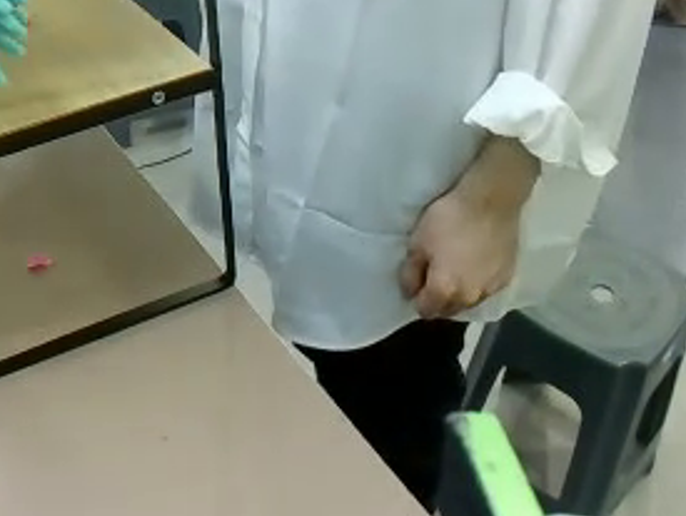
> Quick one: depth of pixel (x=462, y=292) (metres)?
0.664 m.
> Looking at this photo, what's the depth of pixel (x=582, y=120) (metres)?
0.618 m.
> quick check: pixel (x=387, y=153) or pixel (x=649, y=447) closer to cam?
Pixel (x=387, y=153).
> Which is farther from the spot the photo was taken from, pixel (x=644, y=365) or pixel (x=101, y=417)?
Pixel (x=644, y=365).
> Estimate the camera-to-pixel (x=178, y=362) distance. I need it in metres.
0.534 m.
